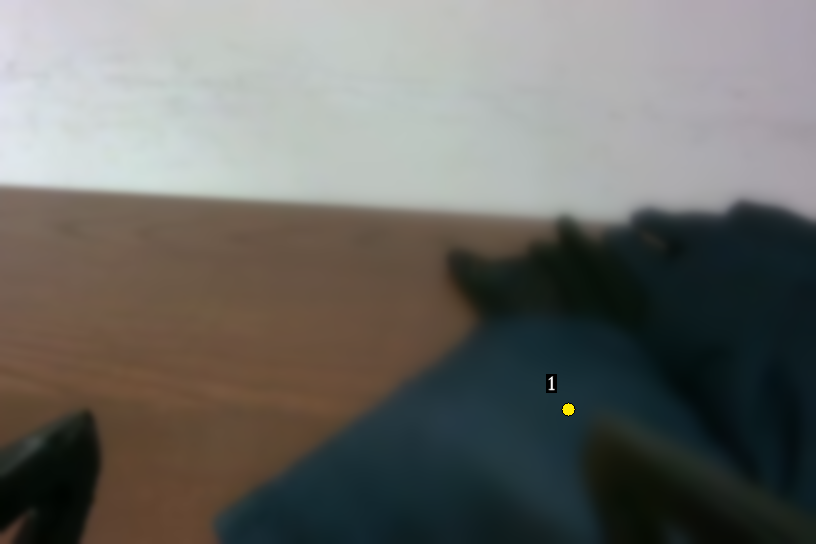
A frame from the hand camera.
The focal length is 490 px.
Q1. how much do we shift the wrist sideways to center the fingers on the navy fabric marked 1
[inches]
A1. 5.6 inches right

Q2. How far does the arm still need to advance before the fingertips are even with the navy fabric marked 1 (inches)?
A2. 6.6 inches

